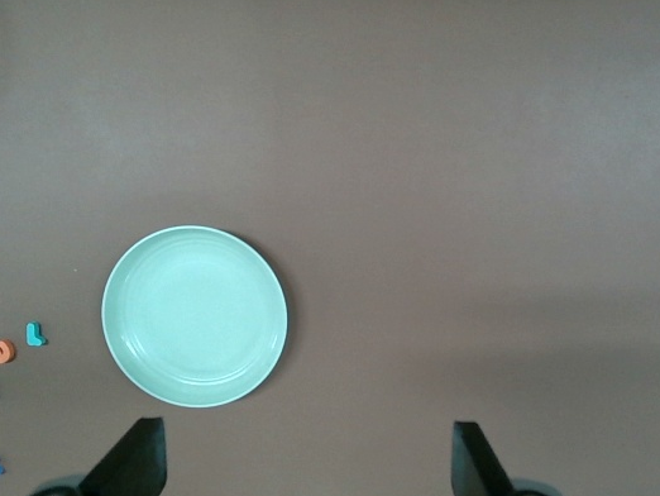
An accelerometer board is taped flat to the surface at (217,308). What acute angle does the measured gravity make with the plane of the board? 89°
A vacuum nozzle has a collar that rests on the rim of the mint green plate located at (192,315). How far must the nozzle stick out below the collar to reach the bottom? 1.9 cm
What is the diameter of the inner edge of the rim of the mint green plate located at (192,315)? 18.8 cm
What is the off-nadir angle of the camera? 6°
